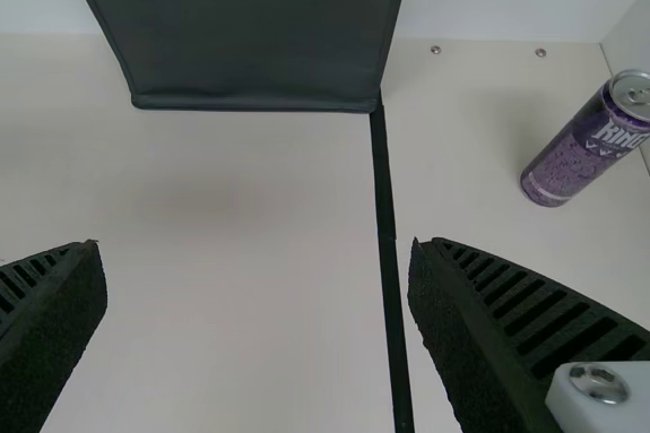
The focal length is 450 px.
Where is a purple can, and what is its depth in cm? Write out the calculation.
Pixel: (611, 127)
Endpoints: (572, 120), (615, 162)
Size in pixels = √((615 − 572)² + (162 − 120)²) = 60 px
Physical size ≈ 5.3 cm
Depth = focal length × physical size ÷ size in pixels = 450 × 5.3 ÷ 60 = 39.8 cm
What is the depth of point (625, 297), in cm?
45.1
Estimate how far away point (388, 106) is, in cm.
54.7
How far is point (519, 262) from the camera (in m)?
0.465
